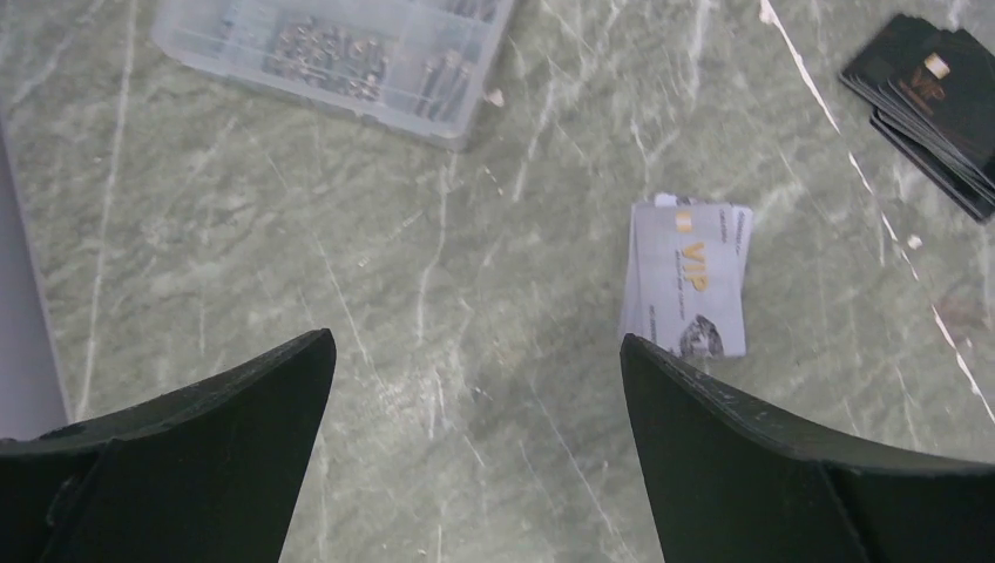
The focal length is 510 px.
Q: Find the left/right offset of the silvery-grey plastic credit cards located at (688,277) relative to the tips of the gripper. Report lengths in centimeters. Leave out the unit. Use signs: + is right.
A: 11.2
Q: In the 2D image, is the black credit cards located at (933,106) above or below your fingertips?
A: above
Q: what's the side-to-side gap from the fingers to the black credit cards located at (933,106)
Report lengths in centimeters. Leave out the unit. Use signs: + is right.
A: 25.4
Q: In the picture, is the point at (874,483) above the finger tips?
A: no
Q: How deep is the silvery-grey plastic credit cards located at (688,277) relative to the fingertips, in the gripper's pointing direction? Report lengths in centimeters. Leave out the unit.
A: 10.2
